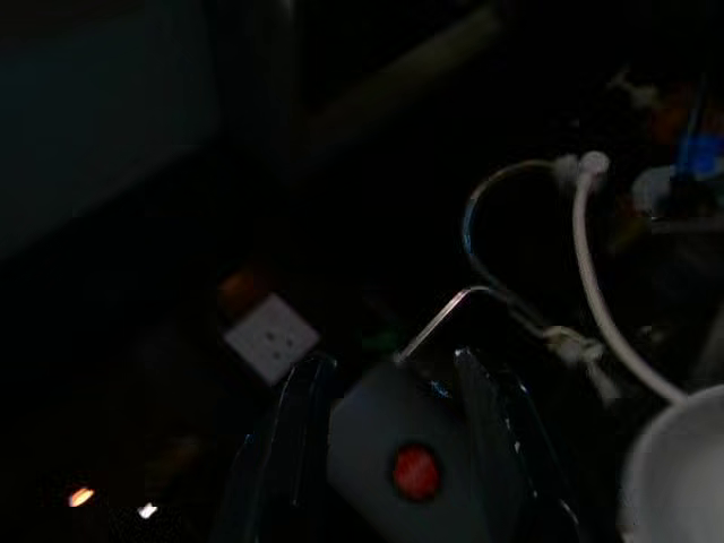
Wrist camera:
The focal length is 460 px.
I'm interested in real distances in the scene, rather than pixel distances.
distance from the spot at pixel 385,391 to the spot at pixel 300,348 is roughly 16.3 cm
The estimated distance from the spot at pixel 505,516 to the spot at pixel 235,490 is 4.2 cm.
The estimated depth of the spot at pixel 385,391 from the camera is 39.6 cm.
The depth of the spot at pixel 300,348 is 53.0 cm.
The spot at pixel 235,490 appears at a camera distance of 6.8 cm.
